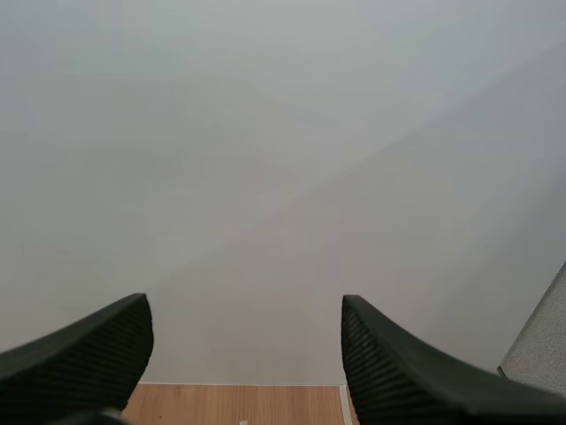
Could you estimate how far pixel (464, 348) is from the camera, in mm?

536 millimeters

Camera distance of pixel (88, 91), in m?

0.311 meters

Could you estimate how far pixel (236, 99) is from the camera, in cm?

31.9 centimeters

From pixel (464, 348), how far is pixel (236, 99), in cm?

50.6 centimeters

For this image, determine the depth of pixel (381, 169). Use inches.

14.3 inches

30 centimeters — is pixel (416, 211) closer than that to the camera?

no

